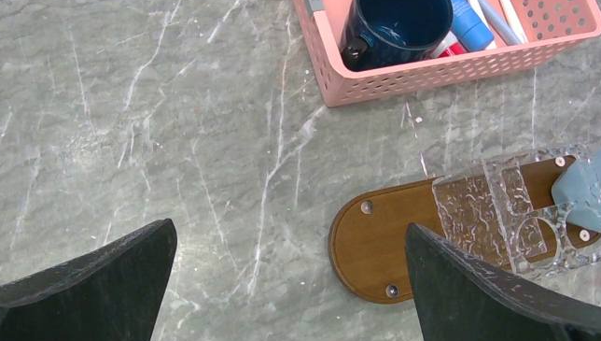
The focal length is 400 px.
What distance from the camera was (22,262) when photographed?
1.064 feet

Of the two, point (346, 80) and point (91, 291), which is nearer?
point (91, 291)

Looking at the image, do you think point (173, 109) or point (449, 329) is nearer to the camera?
point (449, 329)

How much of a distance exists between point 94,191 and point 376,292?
0.260 metres

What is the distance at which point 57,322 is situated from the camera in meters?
0.079

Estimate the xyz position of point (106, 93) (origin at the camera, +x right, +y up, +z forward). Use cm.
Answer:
(-17.8, 7.0, 37.3)

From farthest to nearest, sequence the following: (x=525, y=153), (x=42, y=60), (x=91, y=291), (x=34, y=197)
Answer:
(x=42, y=60)
(x=34, y=197)
(x=525, y=153)
(x=91, y=291)

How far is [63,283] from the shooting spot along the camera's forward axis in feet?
0.279

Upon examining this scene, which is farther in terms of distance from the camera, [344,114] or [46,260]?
[344,114]

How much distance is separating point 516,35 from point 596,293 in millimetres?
297

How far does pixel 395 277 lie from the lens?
35.2 cm

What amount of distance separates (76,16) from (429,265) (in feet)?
1.335

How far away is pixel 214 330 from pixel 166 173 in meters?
0.144

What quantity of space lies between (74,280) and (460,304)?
88 millimetres

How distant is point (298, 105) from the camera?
406 millimetres

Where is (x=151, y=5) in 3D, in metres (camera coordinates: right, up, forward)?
(-0.147, 0.164, 0.404)

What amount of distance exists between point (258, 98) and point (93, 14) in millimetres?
176

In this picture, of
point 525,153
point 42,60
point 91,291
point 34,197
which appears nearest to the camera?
point 91,291

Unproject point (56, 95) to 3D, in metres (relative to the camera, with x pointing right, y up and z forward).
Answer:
(-0.219, 0.067, 0.364)

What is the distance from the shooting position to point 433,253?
116 mm

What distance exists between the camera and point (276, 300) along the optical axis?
35.4cm

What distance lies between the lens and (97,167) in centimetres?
35.5

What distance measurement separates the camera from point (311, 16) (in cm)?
34.6
